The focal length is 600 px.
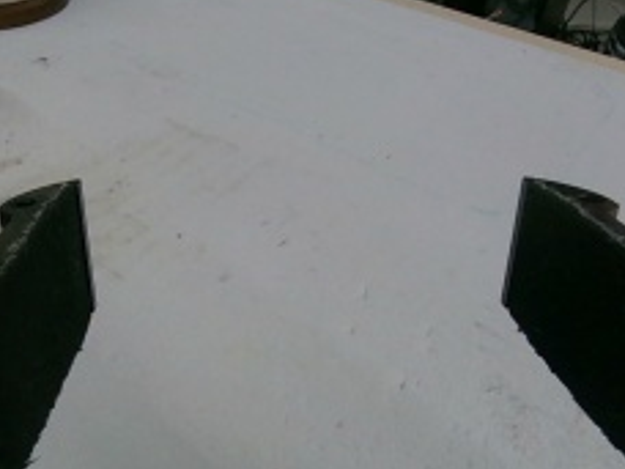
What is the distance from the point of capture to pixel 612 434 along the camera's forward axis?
0.284 feet

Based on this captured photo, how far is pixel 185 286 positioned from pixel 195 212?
0.046 m

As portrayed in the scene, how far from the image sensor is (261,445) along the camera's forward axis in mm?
183

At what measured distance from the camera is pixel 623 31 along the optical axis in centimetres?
105.6

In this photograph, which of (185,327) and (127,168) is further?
(127,168)

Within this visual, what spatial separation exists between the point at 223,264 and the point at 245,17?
256mm

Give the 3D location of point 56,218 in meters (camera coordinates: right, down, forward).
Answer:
(-0.042, -0.003, 0.095)

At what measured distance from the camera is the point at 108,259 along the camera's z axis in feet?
0.774

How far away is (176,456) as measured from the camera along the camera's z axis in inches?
6.97

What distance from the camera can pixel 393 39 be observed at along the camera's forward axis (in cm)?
42.2

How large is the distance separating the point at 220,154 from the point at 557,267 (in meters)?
0.222

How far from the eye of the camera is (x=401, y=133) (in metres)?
0.330

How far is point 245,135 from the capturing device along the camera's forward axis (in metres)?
0.315

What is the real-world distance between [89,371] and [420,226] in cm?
15.3

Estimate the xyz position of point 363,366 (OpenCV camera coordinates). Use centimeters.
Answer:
(1.7, 4.6, 21.0)

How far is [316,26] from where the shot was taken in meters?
0.430

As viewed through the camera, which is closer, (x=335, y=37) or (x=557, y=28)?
(x=335, y=37)

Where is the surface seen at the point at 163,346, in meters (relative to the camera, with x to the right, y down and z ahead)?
(-0.053, 0.040, 0.206)

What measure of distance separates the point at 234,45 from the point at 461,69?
0.486 ft

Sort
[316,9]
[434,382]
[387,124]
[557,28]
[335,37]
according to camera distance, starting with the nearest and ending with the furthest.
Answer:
1. [434,382]
2. [387,124]
3. [335,37]
4. [316,9]
5. [557,28]

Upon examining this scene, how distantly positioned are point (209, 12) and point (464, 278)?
11.62 inches

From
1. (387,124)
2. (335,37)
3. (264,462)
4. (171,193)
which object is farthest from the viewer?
(335,37)

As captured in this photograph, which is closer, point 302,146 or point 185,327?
point 185,327
